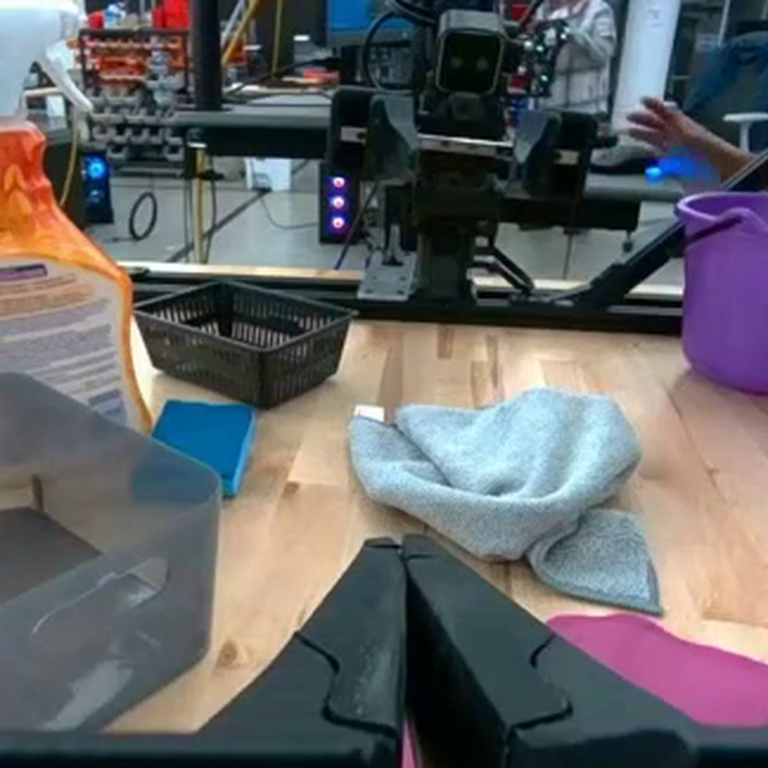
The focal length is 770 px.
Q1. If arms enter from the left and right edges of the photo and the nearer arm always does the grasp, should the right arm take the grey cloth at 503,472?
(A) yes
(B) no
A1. (A)

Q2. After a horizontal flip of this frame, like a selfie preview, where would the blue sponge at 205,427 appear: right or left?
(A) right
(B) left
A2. (A)

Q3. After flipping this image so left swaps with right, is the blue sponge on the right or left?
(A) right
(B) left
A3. (A)

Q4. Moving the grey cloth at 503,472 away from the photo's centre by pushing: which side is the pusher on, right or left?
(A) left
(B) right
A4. (A)

